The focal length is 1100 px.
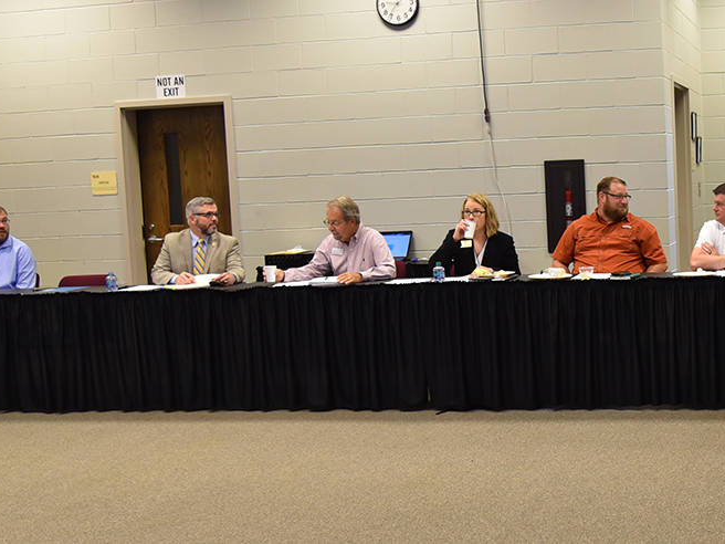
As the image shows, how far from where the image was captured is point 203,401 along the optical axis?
5987 millimetres

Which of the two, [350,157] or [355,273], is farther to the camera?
[350,157]

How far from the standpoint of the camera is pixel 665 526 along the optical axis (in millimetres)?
3624

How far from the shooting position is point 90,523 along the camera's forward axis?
13.6 feet

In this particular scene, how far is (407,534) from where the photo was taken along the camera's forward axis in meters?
3.75

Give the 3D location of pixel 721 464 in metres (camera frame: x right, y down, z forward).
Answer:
(1.45, 0.78, 4.32)

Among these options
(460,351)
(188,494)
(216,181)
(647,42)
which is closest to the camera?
(188,494)

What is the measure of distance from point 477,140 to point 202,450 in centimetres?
331

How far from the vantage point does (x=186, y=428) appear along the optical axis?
18.4 ft

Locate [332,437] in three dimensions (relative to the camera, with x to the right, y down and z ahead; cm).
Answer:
(-14, 78, 522)

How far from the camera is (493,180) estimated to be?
754 cm

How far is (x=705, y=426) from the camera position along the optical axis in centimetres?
494

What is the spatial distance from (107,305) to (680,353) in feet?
9.90

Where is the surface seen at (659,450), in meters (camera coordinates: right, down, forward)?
(1.27, 0.76, 4.59)

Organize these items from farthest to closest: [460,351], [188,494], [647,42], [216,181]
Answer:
1. [216,181]
2. [647,42]
3. [460,351]
4. [188,494]

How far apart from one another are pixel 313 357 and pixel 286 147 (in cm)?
259

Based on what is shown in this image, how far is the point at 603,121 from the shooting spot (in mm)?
7247

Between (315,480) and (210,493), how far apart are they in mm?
419

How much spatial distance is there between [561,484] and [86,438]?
2.53 meters

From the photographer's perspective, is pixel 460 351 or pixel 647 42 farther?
pixel 647 42

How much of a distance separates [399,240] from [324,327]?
82.5 inches

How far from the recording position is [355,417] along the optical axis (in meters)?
5.60

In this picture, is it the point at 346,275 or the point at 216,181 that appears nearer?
the point at 346,275
